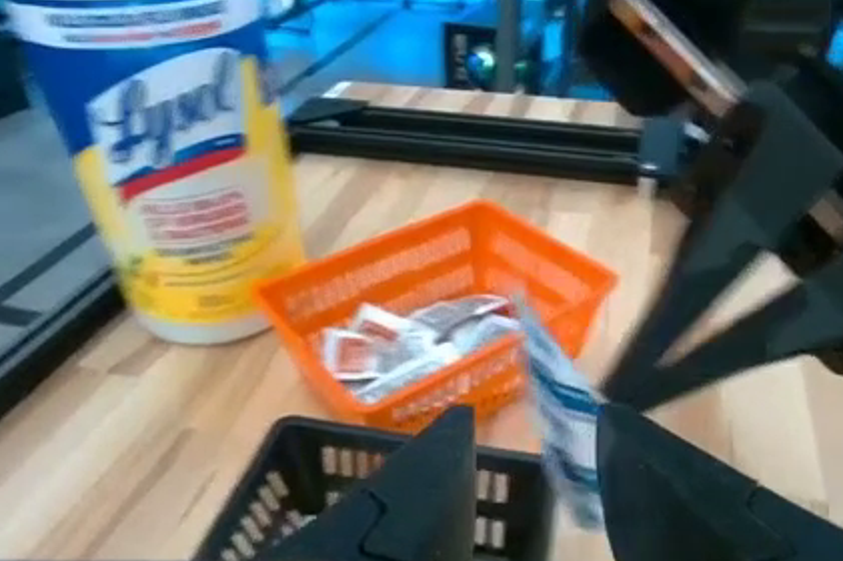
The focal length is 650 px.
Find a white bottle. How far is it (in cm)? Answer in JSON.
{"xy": [137, 27], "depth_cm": 27.6}
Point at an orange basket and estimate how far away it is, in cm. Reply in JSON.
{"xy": [469, 251], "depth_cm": 40.6}
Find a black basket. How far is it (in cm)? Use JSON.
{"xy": [319, 455], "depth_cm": 26.3}
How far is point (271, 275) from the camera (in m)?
0.374
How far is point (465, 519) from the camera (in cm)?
8.7
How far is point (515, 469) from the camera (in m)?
0.245
